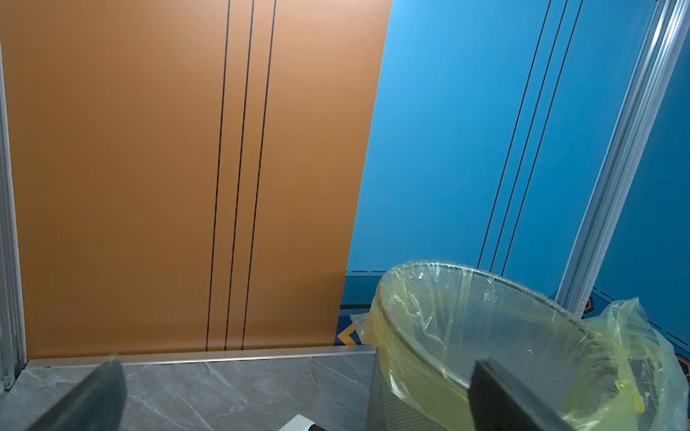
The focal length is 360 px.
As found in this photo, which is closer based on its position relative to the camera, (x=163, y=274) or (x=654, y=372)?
(x=654, y=372)

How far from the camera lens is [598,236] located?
0.914 metres

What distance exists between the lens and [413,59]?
0.653 meters

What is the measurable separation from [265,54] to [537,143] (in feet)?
1.980

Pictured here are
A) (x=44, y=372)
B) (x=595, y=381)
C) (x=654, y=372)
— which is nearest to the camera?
(x=654, y=372)

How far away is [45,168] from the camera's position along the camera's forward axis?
51.7cm

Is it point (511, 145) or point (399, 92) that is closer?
point (399, 92)

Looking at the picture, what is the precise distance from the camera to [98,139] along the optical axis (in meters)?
0.527

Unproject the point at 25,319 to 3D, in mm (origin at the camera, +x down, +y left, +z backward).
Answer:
(175, 570, -594)

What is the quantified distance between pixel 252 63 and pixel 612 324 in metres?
0.570

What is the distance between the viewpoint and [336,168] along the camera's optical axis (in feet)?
2.238

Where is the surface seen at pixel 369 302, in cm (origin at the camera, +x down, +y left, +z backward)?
(17.7, -4.7, -82.7)

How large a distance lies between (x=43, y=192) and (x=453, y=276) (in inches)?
26.35

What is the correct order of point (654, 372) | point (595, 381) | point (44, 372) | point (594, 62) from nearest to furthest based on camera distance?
point (654, 372) < point (595, 381) < point (44, 372) < point (594, 62)

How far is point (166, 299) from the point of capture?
0.667 metres

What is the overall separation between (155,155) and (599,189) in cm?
96.0

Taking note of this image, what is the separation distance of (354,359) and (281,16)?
2.076 ft

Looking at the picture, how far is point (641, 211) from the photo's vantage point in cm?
85.2

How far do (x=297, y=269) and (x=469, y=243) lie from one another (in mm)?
394

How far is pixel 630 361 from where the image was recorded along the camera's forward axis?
418 mm

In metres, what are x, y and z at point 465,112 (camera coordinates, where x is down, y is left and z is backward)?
(-0.194, -0.233, -0.729)

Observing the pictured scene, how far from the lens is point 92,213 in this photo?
565mm

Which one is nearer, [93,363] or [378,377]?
[378,377]
